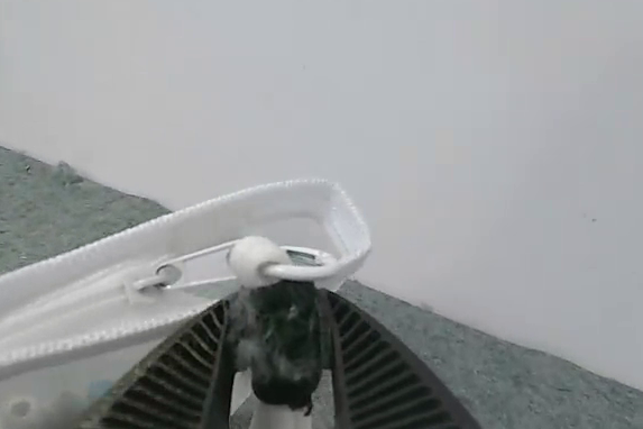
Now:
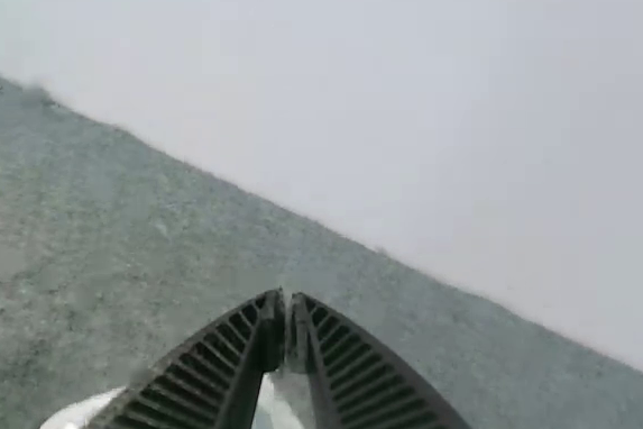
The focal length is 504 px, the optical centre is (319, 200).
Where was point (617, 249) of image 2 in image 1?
out of view
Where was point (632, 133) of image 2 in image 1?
out of view
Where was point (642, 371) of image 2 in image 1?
out of view
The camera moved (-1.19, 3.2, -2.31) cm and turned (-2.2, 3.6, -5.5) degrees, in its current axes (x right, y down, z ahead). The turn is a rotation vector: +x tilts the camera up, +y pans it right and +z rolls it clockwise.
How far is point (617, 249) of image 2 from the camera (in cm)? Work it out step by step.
Same point in image 1: out of view, so can't triangulate
Depth ≈ 44.3 cm
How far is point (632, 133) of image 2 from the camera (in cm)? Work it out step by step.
Same point in image 1: out of view, so can't triangulate
Depth ≈ 39.8 cm
